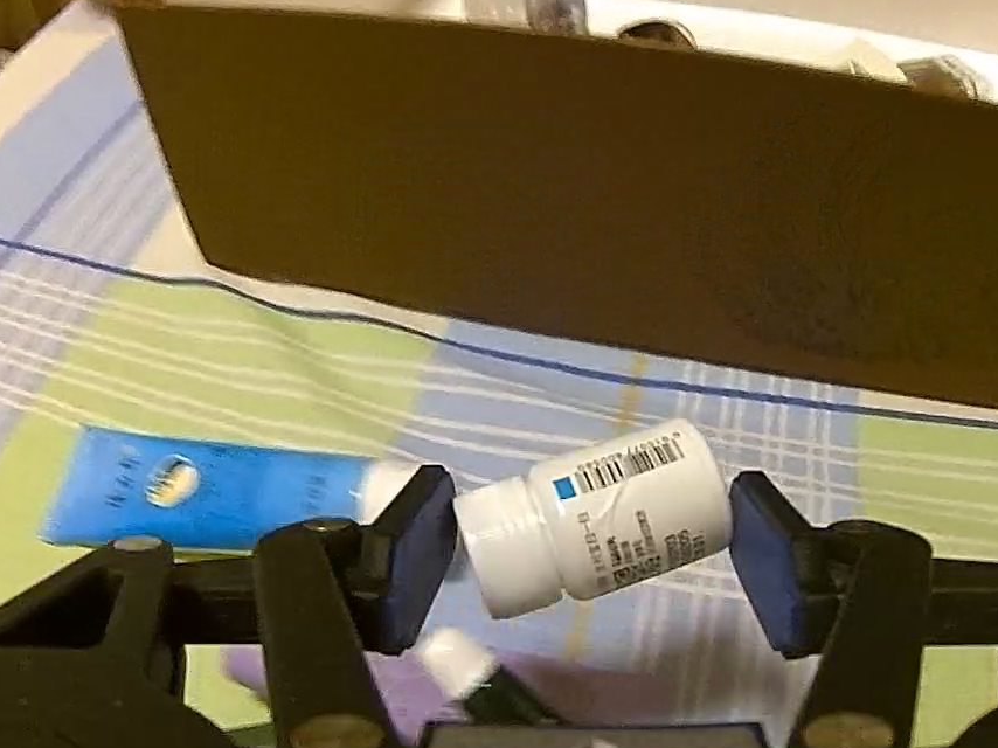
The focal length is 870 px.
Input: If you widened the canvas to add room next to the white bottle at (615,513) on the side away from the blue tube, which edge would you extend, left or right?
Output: right
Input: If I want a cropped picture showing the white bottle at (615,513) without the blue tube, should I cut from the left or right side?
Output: left
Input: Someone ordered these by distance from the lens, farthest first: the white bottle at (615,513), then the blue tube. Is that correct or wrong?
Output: wrong
